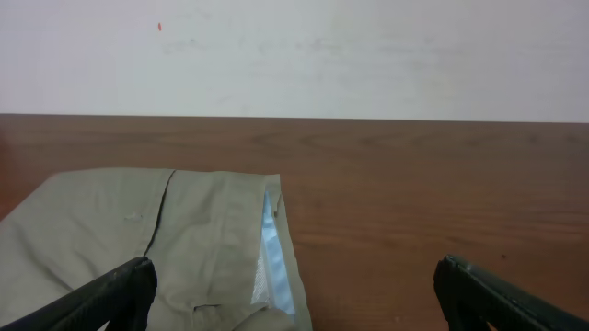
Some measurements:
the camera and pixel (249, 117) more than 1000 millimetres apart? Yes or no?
no

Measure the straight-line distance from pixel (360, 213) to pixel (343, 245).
It comes to 60 millimetres.

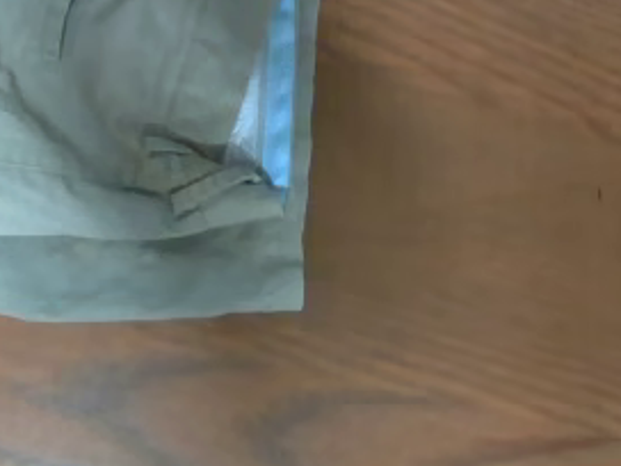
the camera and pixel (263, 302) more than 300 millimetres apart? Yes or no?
yes

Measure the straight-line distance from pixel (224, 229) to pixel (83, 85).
It comes to 104 millimetres.

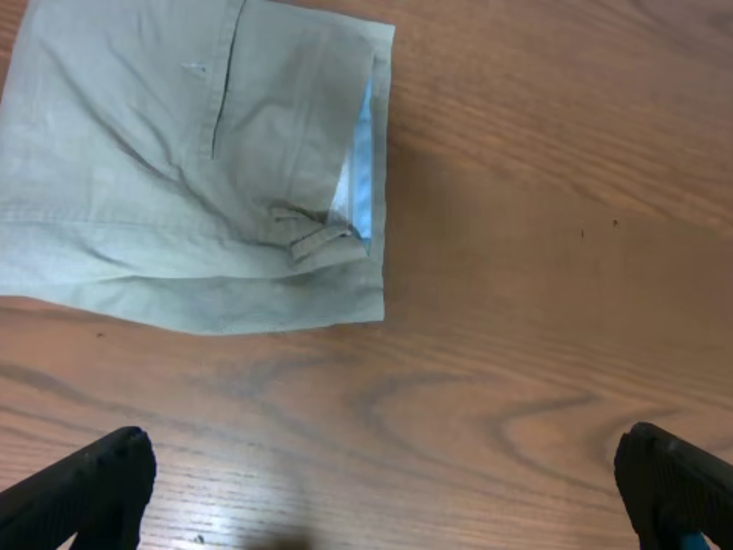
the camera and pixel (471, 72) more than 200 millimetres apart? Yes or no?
yes

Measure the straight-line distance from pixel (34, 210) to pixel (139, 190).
It comes to 70 millimetres.

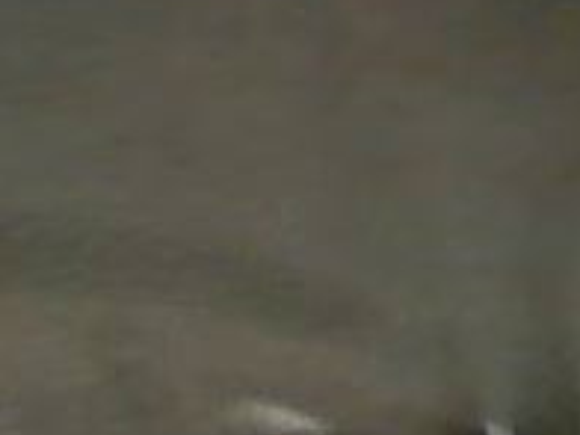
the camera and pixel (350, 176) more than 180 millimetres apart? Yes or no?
no

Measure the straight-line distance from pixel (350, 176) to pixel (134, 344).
It comes to 26 millimetres.

